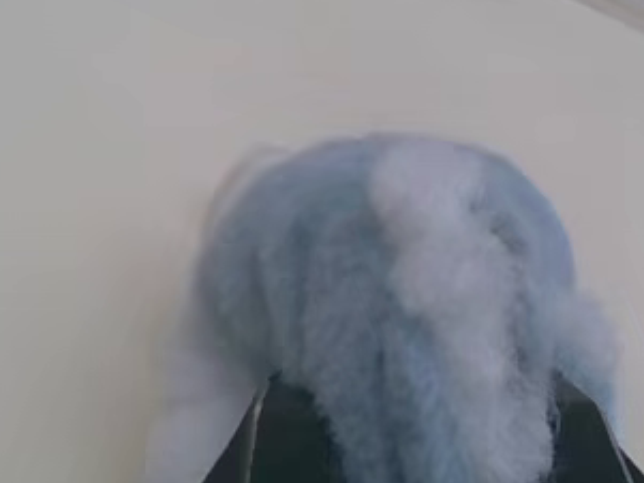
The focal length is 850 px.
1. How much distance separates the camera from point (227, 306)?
Estimated at 87 millimeters.
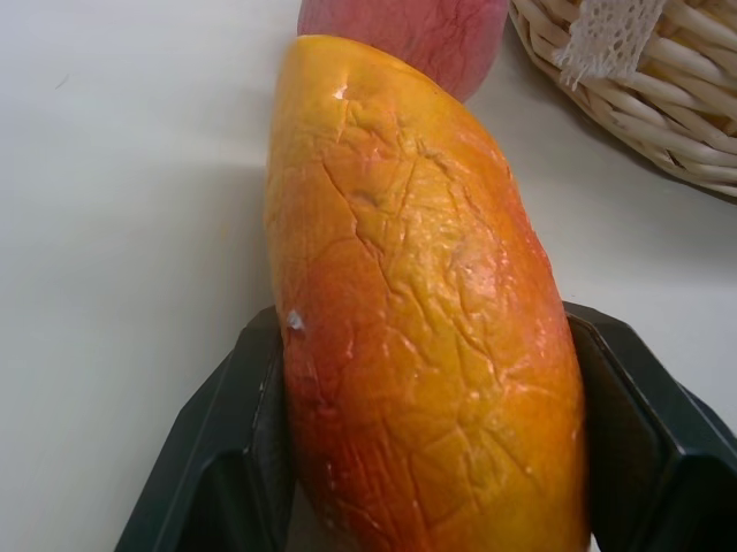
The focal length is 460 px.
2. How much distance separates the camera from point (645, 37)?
Estimated at 137 millimeters.
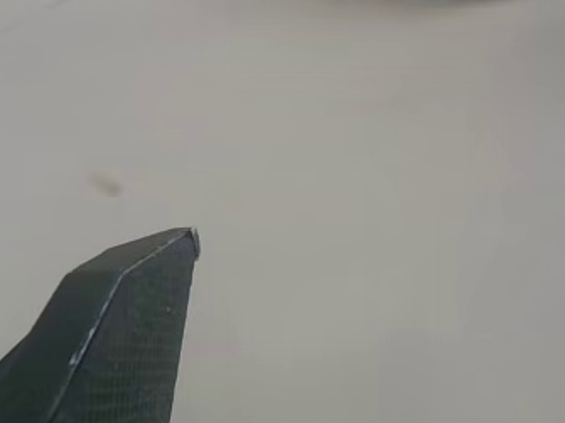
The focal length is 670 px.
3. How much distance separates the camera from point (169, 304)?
Estimated at 91 millimeters.
